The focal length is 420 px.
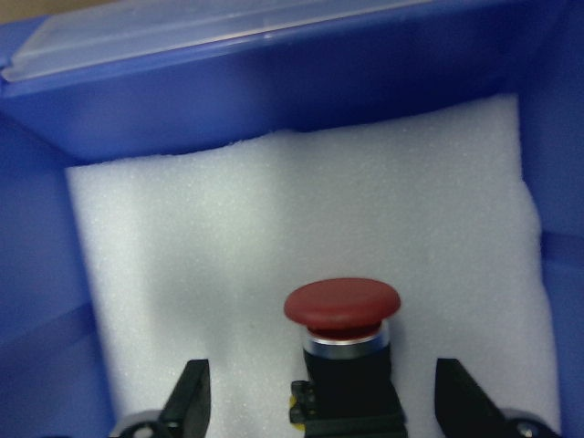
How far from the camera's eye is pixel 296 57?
0.128m

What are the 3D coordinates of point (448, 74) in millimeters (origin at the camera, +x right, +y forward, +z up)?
(52, 143, 49)

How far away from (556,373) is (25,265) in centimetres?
19.0

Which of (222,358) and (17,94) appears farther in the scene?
(222,358)

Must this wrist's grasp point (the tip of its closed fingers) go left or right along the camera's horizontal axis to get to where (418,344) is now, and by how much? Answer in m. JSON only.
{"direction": "right", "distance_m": 0.035}

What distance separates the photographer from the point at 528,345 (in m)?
0.159

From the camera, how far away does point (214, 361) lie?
0.165 m

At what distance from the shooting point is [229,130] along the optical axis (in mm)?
156

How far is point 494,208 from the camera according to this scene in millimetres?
156

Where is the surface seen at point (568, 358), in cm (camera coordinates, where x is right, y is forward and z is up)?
(9.8, 15.0, -4.9)

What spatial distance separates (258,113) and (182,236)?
55 millimetres

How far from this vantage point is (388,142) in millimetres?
157

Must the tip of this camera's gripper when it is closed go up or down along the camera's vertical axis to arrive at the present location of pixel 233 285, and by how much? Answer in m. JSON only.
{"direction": "up", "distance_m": 0.033}

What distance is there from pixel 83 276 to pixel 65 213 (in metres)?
0.025

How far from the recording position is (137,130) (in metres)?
0.150

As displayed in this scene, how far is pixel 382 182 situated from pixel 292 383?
0.266 feet

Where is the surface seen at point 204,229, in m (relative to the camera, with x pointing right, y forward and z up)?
(-0.034, 0.162, -0.003)

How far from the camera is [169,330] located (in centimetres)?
16.5

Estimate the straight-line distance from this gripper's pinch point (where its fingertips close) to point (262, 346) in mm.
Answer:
27

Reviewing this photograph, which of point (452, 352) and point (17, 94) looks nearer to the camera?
point (17, 94)

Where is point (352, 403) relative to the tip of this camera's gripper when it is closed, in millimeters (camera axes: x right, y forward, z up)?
(6, -25, -1)

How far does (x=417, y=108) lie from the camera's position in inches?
6.22

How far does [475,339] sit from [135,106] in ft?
0.485
